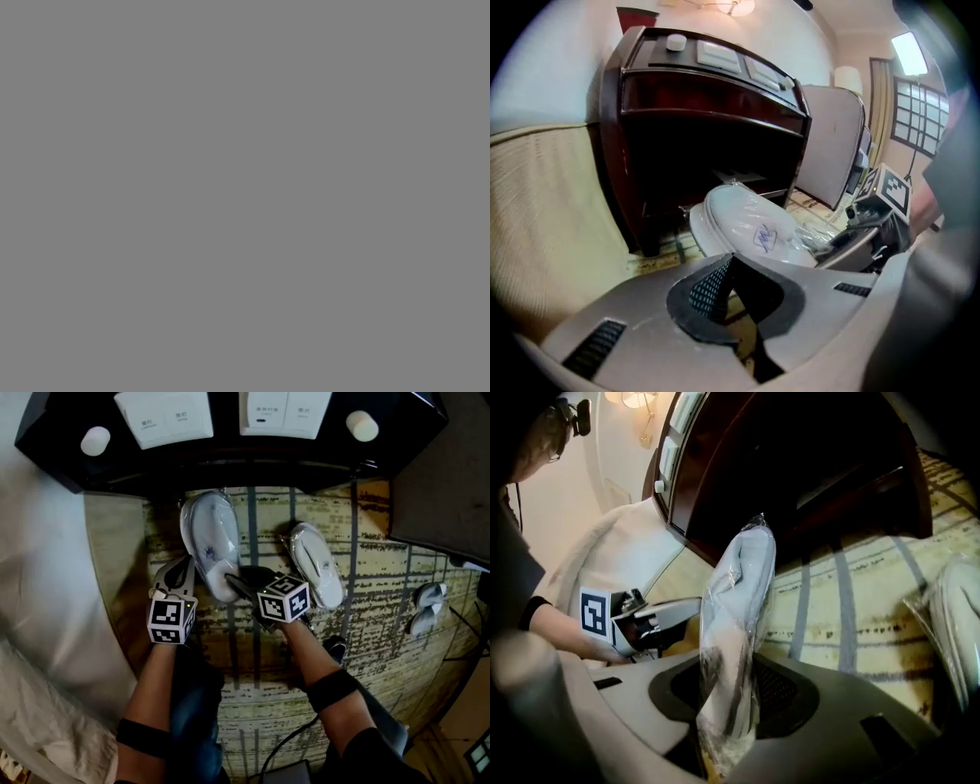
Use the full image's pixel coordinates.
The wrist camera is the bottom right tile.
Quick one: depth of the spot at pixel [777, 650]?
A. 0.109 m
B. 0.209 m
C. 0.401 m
B
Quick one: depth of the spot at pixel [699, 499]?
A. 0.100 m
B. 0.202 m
B
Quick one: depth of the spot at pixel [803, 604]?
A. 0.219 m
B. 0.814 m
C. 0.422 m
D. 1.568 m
A
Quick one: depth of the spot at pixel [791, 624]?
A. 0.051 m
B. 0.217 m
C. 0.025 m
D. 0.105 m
B
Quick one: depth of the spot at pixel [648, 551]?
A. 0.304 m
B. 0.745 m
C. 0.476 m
A
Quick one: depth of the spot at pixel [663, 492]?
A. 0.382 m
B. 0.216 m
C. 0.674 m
B
